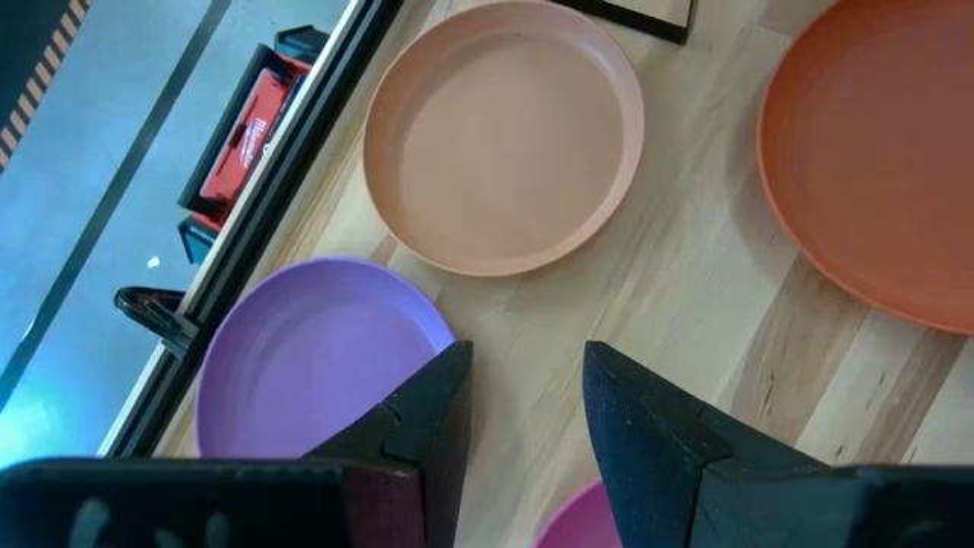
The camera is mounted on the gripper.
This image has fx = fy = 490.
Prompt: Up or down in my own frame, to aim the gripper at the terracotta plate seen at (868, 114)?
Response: up

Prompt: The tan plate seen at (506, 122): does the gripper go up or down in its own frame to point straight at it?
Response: up

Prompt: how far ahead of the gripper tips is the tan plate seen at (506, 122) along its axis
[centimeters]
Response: 25.7 centimeters

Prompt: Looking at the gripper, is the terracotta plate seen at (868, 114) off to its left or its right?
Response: right

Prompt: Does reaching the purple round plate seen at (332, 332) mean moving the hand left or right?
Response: left

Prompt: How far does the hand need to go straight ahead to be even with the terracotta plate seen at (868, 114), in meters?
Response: 0.193 meters

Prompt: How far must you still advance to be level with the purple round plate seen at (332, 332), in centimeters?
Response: 21.0 centimeters

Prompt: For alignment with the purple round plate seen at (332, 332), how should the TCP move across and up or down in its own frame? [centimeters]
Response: left: 12.0 centimeters and down: 9.6 centimeters

